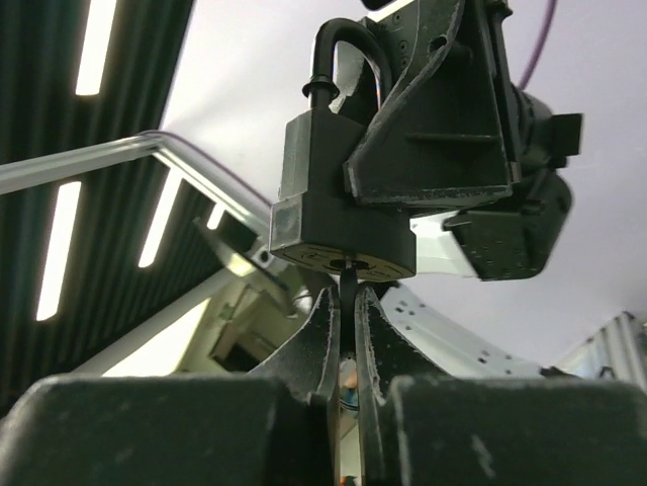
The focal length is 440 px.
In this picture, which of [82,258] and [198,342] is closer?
[82,258]

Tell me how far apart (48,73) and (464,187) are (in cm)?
271.8

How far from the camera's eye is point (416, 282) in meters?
0.817

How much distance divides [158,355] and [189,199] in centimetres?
167.3

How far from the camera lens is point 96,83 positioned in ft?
8.401

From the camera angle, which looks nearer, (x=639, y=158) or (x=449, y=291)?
(x=639, y=158)

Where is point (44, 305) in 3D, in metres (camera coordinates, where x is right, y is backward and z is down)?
(-1.978, -3.236, 0.444)

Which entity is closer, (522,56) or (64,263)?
(522,56)

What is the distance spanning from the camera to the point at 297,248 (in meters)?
0.136

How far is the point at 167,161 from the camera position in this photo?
0.953 m

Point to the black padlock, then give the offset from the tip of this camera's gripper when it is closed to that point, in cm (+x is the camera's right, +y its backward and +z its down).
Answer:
(328, 217), offset (-0.8, 1.6, -2.5)

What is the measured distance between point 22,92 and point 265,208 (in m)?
2.025

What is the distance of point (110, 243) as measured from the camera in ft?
11.443

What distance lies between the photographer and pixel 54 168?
73.8 centimetres

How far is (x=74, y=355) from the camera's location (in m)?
3.780

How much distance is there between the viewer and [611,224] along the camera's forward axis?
0.638m

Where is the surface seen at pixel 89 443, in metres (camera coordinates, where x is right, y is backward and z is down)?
(-0.017, -0.032, 0.014)

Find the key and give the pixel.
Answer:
(348,278)

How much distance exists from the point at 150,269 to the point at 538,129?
13.816 feet
